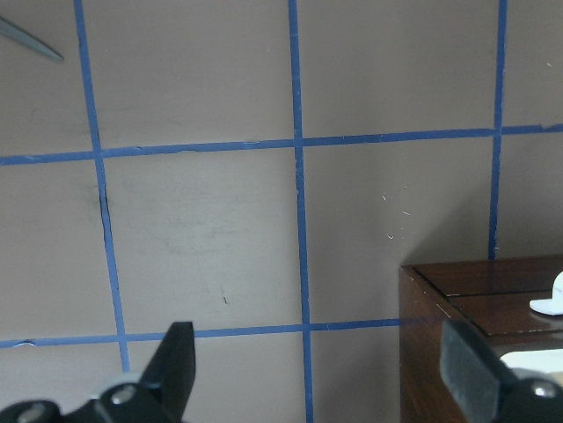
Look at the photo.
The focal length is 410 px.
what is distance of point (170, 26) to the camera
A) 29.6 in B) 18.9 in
B)
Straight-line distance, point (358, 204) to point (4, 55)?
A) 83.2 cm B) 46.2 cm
B)
